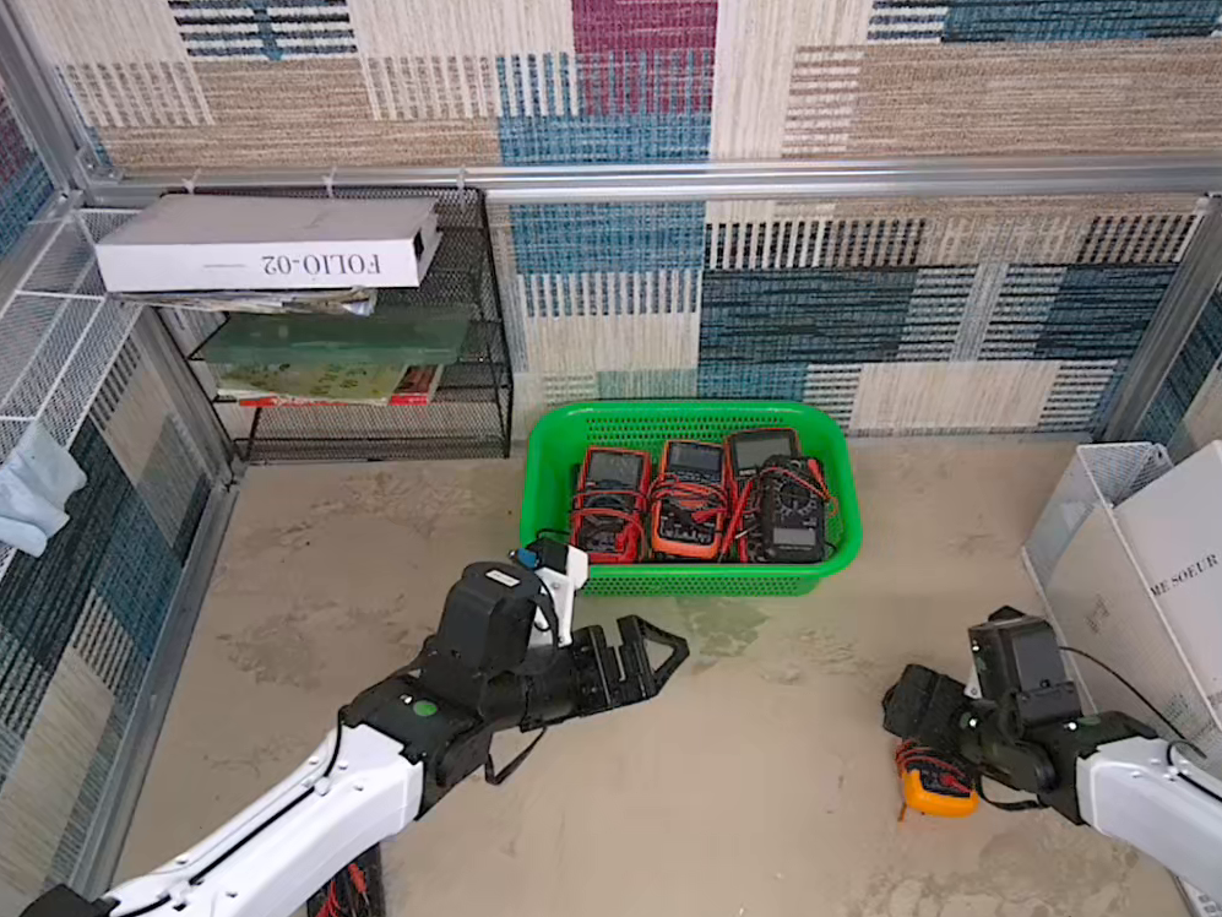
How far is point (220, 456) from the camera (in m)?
1.232
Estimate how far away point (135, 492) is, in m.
1.068
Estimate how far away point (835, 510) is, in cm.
102.4
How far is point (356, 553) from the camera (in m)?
1.148
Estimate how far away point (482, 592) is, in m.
0.629
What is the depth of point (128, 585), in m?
1.049
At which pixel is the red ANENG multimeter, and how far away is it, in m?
(754, 450), 1.085 m
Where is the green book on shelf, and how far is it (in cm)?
(292, 354), 95.5 cm
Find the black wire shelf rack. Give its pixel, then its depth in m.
(478, 403), 1.034 m
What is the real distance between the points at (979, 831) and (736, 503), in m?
0.422
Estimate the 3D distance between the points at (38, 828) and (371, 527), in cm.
46.5
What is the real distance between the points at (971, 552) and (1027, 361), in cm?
26.8
